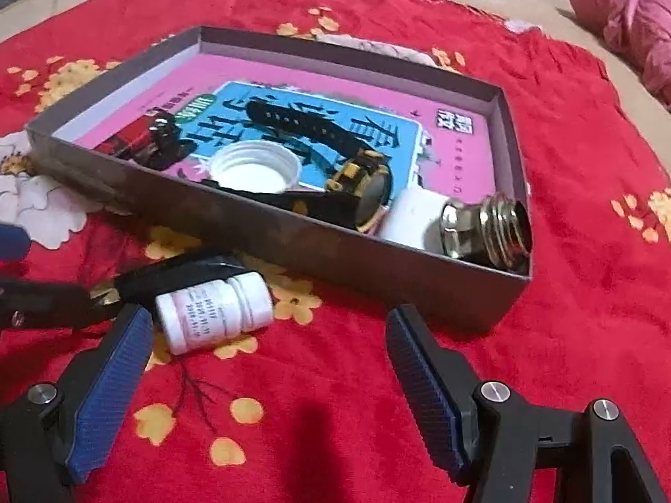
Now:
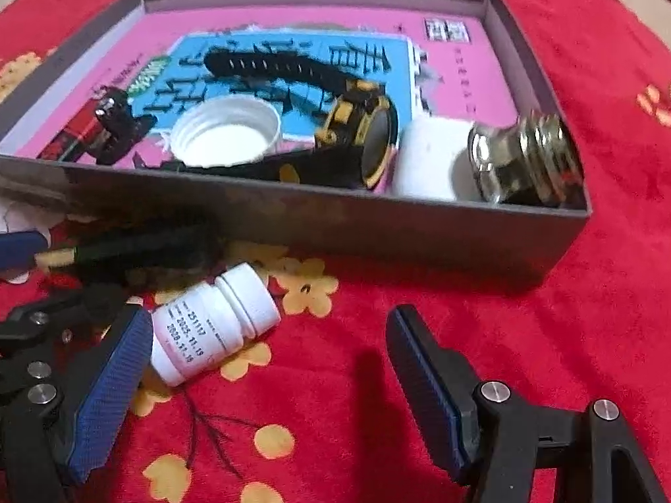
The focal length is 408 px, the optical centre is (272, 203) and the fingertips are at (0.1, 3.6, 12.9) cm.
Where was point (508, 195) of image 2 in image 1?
[464, 253]
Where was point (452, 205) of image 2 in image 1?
[421, 253]
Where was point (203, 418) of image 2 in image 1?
[193, 382]
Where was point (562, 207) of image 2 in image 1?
[507, 271]
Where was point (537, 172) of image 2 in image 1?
[490, 239]
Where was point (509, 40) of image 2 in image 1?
[504, 138]
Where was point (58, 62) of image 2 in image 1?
[117, 76]
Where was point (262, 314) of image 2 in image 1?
[261, 313]
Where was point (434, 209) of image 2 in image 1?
[406, 254]
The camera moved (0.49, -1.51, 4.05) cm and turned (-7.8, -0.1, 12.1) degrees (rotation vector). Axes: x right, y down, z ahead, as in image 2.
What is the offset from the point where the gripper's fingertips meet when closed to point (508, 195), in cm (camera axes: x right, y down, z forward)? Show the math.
Same point in image 1: (464, 253)
Lens distortion: too large to triangulate
Estimated depth ≈ 11.8 cm
Right of the camera ≈ 7.8 cm
Down from the camera ≈ -0.3 cm
Offset = (right, down, depth) - fingertips = (7.8, -0.3, 11.8) - (0.1, 3.6, 12.9) = (7.7, -3.9, -1.1) cm
Between the fingers? no
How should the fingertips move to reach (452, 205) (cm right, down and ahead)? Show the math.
Same point in image 1: (421, 253)
Lens distortion: small
With the camera's turn undone = (421, 253) rotated by (7.8, 0.1, -12.1) degrees = (423, 165)
Disparity in y = 165 - 205 = -40 px
Pixels from centre = 165 - 203 = -38 px
Depth = (focal length * move down - pixels from centre * move ahead) / disparity = (408 * (-1.51) - (-38) * 4.05) / (-40) = (-616.08 - (-153.9)) / (-40) = -462.18 / (-40) = 11.6 cm
Right of the camera ≈ 5.5 cm
Down from the camera ≈ 0.1 cm
Offset = (right, down, depth) - fingertips = (5.5, 0.1, 11.6) - (0.1, 3.6, 12.9) = (5.4, -3.5, -1.3) cm
Between the fingers? no
